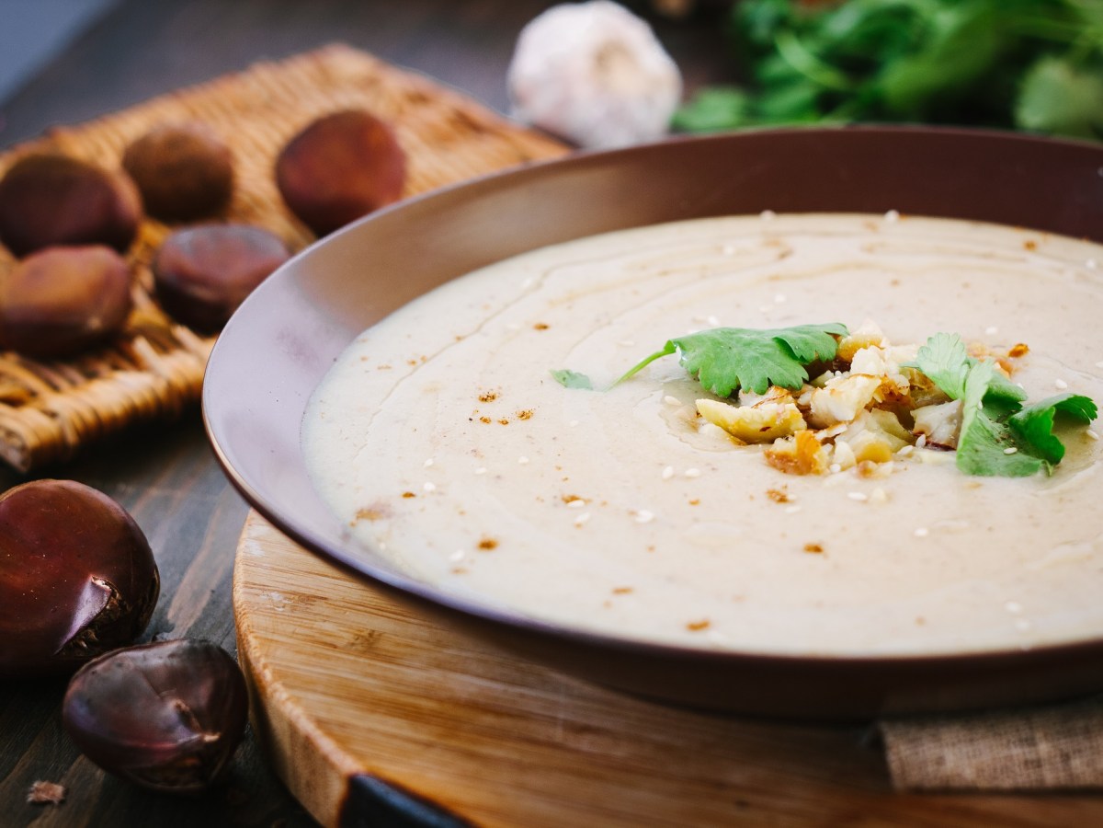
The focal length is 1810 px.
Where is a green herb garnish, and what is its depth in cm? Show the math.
Location: (739, 358)
Edges: (551, 375), (836, 347)
Apparent span = √((836 - 551)² + (375 - 347)²) = 286 px
Actual span ≈ 5.2 cm
Depth = focal length × actual span / apparent span = 1810 × 5.2 / 286 = 32.9 cm
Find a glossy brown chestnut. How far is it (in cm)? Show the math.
Location: (159, 713)
Edges: (62, 713), (247, 711)
Apparent span = √((247 - 62)² + (713 - 711)²) = 185 px
Actual span ≈ 2.9 cm
Depth = focal length × actual span / apparent span = 1810 × 2.9 / 185 = 28.4 cm
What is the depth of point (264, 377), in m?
0.330
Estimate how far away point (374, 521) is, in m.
0.303
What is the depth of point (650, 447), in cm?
31.7
